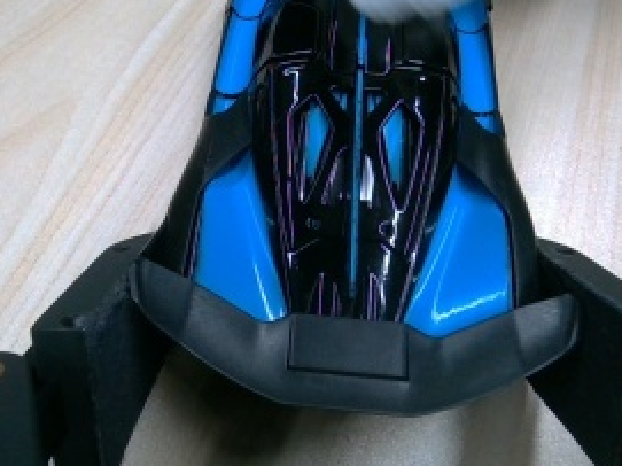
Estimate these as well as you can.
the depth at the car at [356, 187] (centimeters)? That's 7.6 centimeters.
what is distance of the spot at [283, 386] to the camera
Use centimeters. About 6.2 centimeters.
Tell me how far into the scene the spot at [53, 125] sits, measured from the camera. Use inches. The camera is 5.2 inches from the spot at [53, 125].
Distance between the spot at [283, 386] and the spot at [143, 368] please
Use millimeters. 28 millimeters or so.
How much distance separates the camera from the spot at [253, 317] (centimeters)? I'd estimate 6.5 centimeters.
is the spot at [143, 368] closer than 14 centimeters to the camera yes
